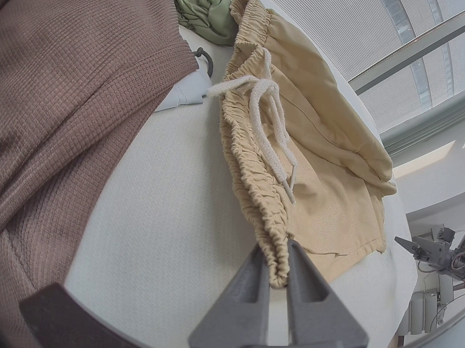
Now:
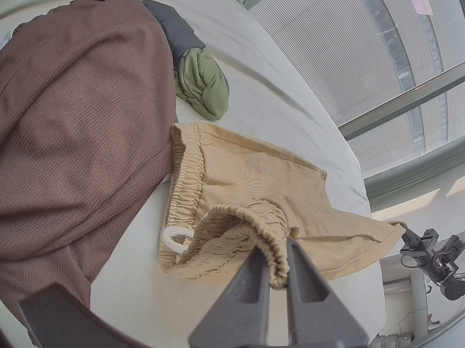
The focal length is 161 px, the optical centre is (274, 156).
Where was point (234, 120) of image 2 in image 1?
hidden
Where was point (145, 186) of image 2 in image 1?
[128, 100]
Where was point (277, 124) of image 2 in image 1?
hidden
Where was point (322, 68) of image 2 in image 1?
[318, 24]
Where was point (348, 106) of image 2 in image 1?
[349, 62]
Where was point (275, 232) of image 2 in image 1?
on the gripper
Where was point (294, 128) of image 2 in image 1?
hidden
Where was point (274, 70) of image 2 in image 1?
hidden
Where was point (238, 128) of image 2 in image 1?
hidden
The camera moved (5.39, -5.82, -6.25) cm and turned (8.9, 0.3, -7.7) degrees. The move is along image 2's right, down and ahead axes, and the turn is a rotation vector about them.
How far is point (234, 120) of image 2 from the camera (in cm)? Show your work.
Match in image 1: hidden, so can't triangulate
Estimated depth ≈ 30.5 cm
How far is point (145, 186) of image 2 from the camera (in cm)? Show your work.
Match in image 1: (128, 100)
Lens distortion: too large to triangulate
Estimated depth ≈ 12.9 cm
